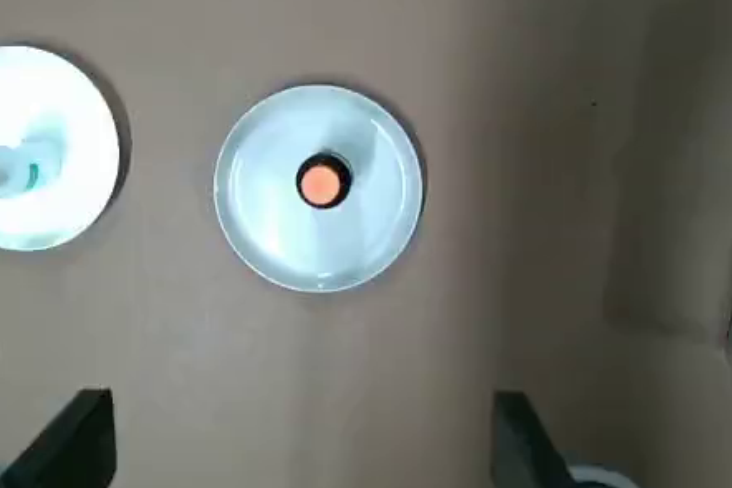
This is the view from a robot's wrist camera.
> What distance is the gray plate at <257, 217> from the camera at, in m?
0.589 meters
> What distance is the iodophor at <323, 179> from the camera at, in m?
0.485 meters
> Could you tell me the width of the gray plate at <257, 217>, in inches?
7.4 inches
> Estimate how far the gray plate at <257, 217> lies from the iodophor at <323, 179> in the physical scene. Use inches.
4.9 inches
